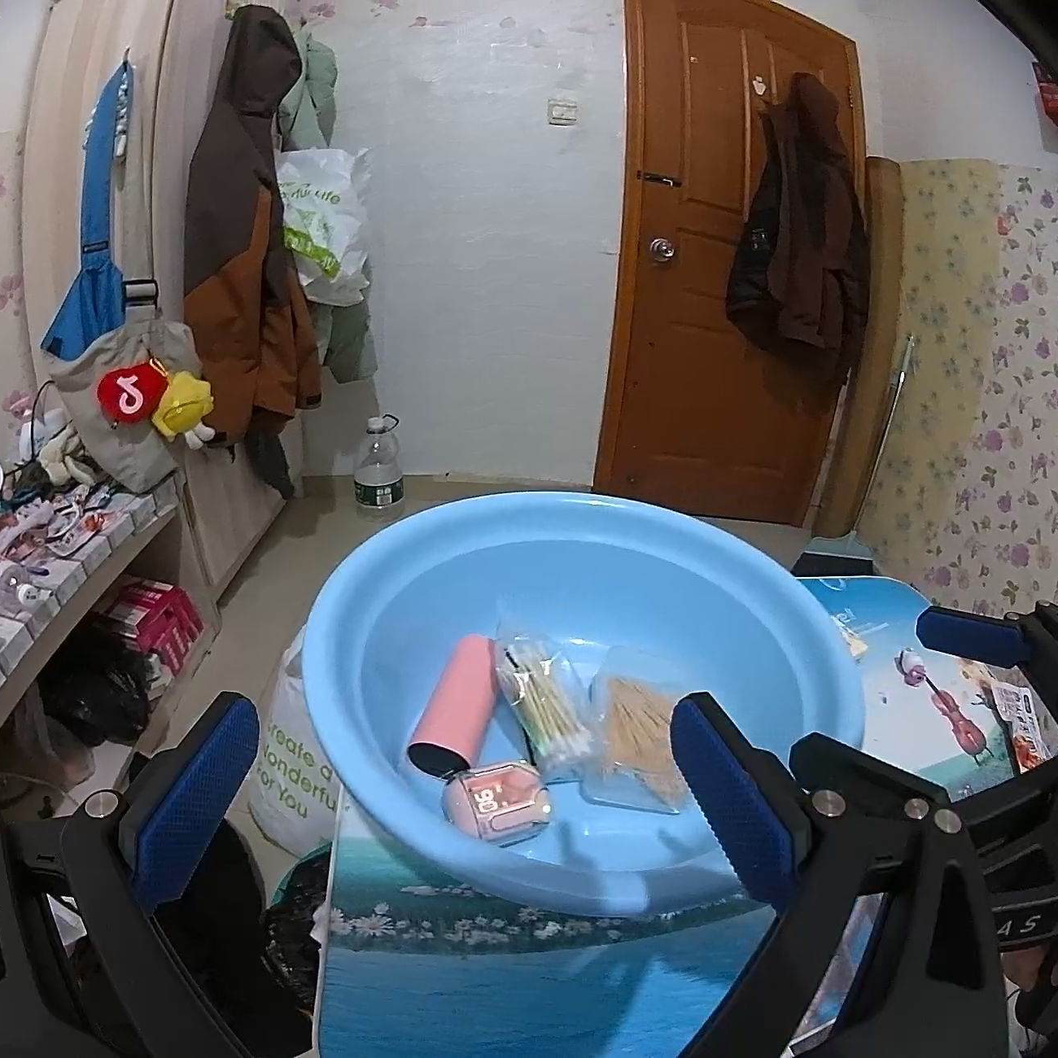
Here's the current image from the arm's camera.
Is a finger opening of 1.4 cm too small for the pink cylinder? Yes or no?
Answer:
yes
For reaching the round light-blue plastic basin at (597,574), does the pink cylinder go up or down in the picture?
Answer:
up
